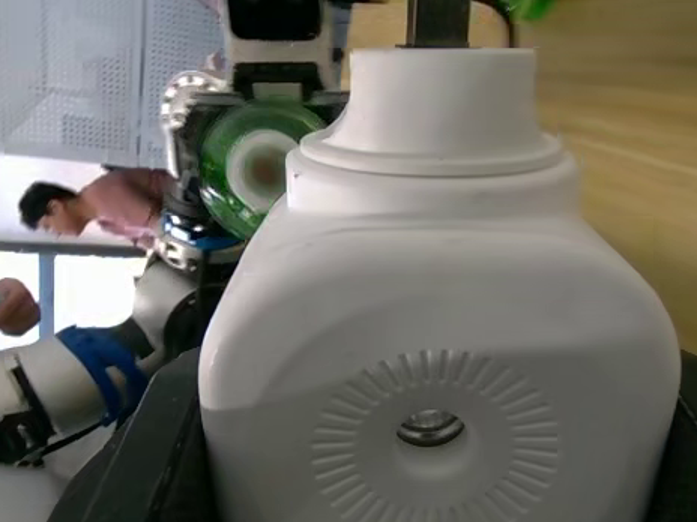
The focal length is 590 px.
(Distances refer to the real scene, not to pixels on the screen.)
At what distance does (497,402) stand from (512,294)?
1.4 centimetres

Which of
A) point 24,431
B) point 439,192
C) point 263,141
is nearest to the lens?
point 439,192

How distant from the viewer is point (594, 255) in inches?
2.49

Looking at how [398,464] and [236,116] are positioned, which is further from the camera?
[236,116]

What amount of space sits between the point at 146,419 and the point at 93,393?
30.8cm

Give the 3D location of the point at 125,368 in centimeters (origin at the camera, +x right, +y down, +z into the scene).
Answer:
(-13.7, 6.7, 36.0)

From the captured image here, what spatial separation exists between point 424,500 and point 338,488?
11 mm

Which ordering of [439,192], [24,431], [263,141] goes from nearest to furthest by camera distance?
[439,192] → [263,141] → [24,431]

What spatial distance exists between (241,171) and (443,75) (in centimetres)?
17.1

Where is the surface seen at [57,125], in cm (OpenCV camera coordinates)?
(-69.4, -32.3, 142.3)

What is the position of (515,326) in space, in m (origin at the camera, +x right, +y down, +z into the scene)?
(0.018, 0.007, 0.064)

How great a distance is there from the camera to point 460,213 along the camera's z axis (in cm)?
6.5

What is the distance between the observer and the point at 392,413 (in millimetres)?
68

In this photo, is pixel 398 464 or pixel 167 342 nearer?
pixel 398 464

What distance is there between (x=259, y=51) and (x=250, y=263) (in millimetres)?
205

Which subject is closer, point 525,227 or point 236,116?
point 525,227

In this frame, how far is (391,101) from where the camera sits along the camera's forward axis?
6.6cm

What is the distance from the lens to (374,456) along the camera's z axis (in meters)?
0.071

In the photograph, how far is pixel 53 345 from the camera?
1.162ft

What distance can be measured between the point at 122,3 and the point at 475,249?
5.009 ft

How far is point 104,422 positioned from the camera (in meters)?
0.351

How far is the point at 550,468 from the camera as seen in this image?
70 millimetres

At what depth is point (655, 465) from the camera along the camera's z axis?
7.1 cm
